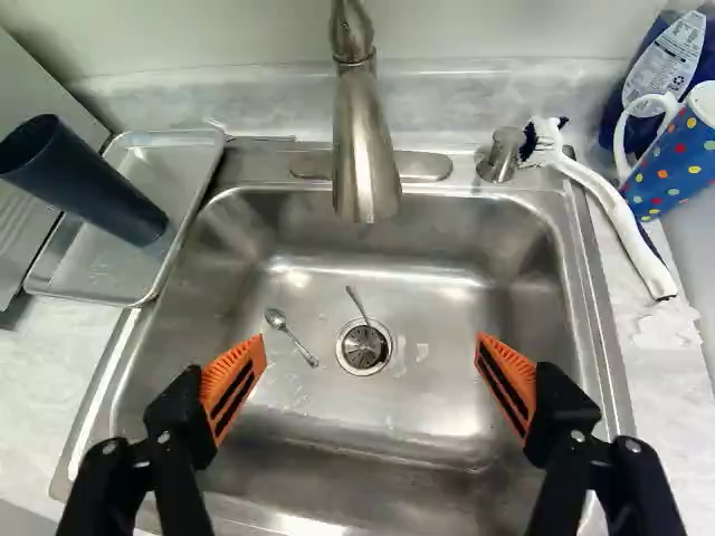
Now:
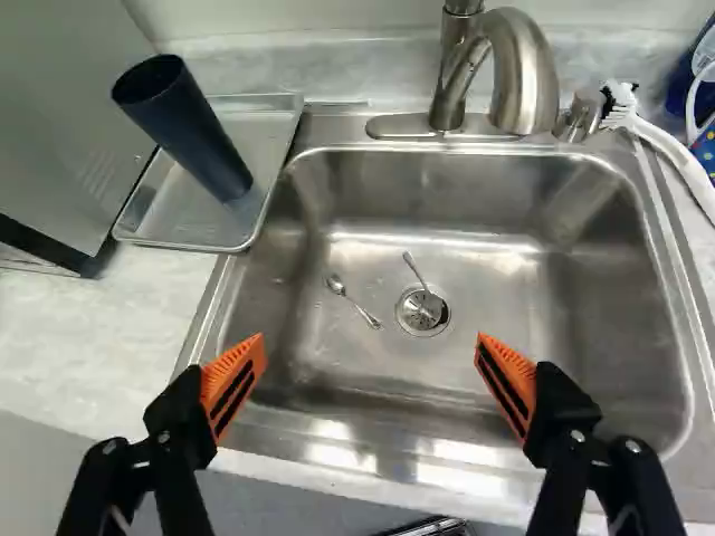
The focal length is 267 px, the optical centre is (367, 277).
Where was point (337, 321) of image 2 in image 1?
[276, 359]
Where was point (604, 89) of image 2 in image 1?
[528, 127]
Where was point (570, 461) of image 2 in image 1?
on the gripper
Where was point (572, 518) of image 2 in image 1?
on the gripper
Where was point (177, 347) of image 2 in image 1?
[74, 409]
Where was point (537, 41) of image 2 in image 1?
[373, 117]
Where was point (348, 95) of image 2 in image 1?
[275, 129]
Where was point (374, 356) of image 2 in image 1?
[311, 397]
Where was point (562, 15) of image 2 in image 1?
[481, 47]
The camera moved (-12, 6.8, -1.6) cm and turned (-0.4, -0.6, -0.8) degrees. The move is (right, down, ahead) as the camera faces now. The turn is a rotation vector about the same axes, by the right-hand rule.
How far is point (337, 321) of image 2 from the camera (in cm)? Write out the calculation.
Same point in image 1: (276, 359)
Lens distortion: small
Corrected for the turn = (276, 359) rotated by (0.4, 0.6, 0.8) degrees = (278, 355)
Shift in x = 278 - 337 = -59 px
Pixels from centre = 278 - 367 = -89 px
Depth = (focal length * move right - pixels from centre * move ahead) / shift = (267 * (-12) - (-89) * (-1.6)) / (-59) = (-3204 - 142.4) / (-59) = -3346.4 / (-59) = 56.7 cm
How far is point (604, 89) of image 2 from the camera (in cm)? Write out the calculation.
Same point in image 1: (528, 127)
Lens distortion: too large to triangulate
Estimated depth ~ 38.7 cm
